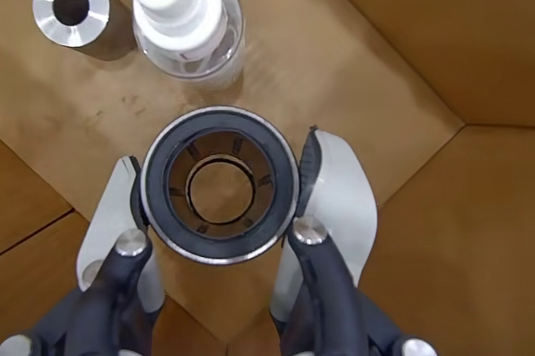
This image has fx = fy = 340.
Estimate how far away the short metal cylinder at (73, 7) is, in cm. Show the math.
Physical size ≈ 3.9 cm
Edge pixels: (32, 7), (110, 7)
Size in the image = 110 − 32 = 78 px
Depth = focal length × physical size / size in the image = 340 × 3.9 / 78 = 17.0 cm
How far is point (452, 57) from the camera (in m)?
0.164
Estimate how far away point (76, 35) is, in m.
0.162
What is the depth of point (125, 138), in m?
0.216
